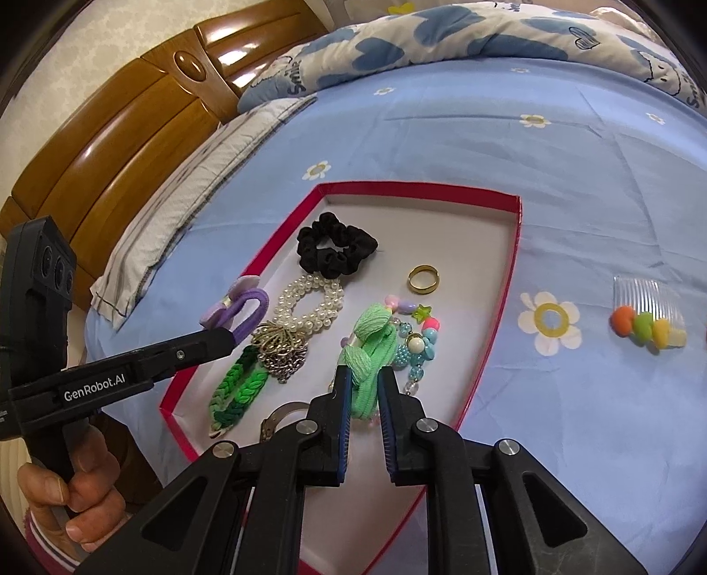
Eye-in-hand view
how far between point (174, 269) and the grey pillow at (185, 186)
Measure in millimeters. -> 214 mm
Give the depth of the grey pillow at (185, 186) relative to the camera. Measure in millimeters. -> 453 mm
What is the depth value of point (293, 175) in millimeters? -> 369 mm
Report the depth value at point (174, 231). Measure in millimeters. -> 433 mm
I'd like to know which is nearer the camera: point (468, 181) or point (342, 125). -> Point (468, 181)
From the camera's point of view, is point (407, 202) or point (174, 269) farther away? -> Point (174, 269)
